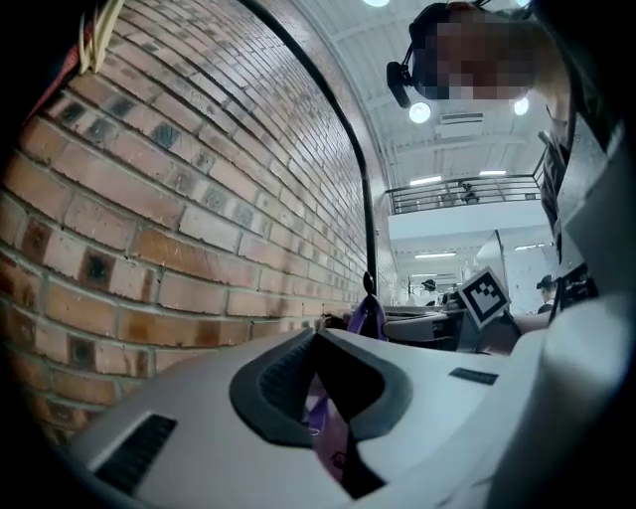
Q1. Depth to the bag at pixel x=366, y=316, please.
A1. About 277 millimetres

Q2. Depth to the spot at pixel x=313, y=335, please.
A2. About 101 millimetres

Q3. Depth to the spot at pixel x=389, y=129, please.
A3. About 3699 millimetres

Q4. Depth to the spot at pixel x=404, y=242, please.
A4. About 3738 millimetres

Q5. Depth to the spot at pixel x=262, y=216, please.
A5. About 353 millimetres

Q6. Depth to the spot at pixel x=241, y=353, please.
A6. About 68 millimetres

